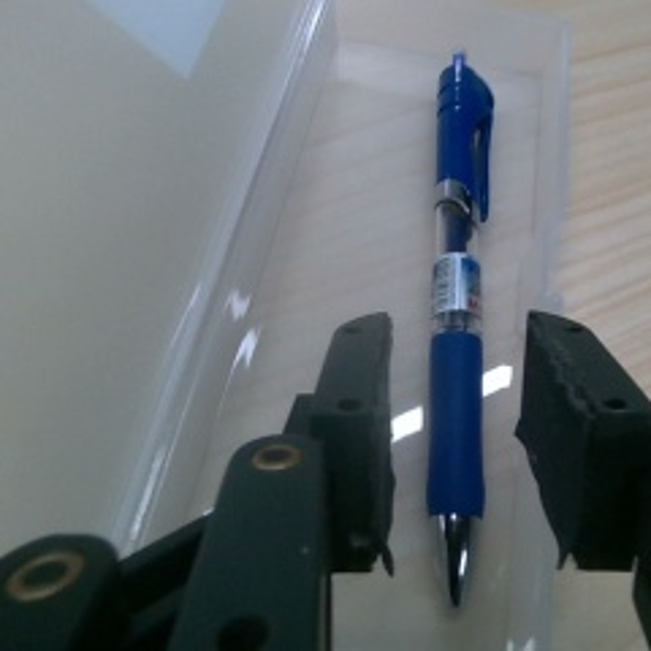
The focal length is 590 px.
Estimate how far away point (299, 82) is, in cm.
16.1
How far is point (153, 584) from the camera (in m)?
0.064
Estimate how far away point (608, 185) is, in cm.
17.0
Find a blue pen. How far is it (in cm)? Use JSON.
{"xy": [454, 484], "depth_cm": 11.6}
